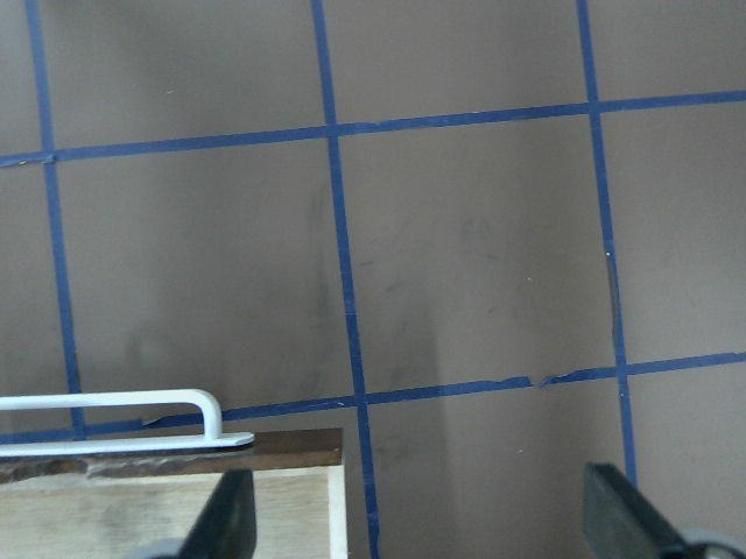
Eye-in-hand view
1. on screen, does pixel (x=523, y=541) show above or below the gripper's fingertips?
Below.
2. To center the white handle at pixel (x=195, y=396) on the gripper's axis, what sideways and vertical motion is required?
4.8 inches to the left; 1.1 inches down.
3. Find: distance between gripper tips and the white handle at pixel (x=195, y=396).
8.3 inches.
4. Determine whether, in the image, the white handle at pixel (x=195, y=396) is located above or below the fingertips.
Above.
